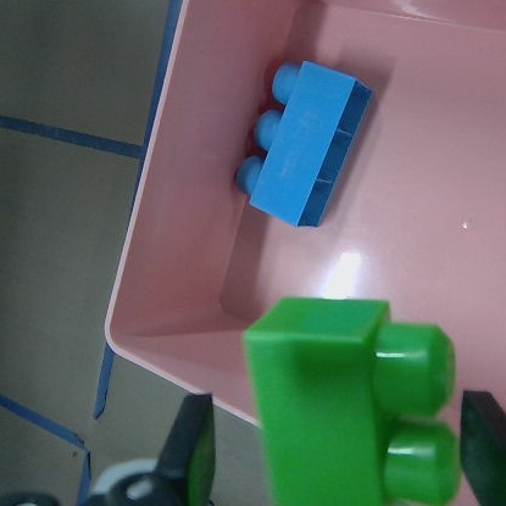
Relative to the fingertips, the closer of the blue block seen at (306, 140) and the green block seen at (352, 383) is the green block.
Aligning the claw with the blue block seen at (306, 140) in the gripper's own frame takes 5 mm left and 85 mm up.
